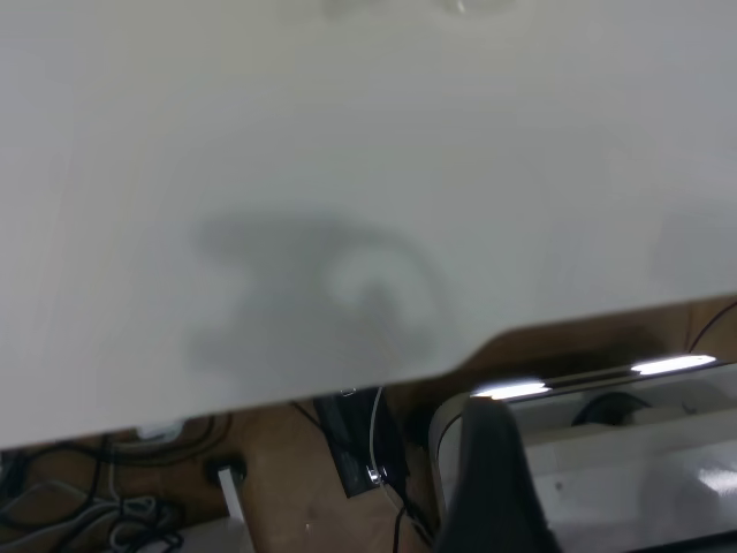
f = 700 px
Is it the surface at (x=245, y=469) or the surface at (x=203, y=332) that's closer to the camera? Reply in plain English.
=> Between the surface at (x=245, y=469) and the surface at (x=203, y=332), the lens is nearest to the surface at (x=203, y=332).
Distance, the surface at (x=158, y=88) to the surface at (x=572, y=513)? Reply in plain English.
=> The real-world distance between the surface at (x=158, y=88) and the surface at (x=572, y=513) is approximately 25.0 inches.
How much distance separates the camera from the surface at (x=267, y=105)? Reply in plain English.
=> Along the camera's viewing axis, the surface at (x=267, y=105) is 18.7 inches out.
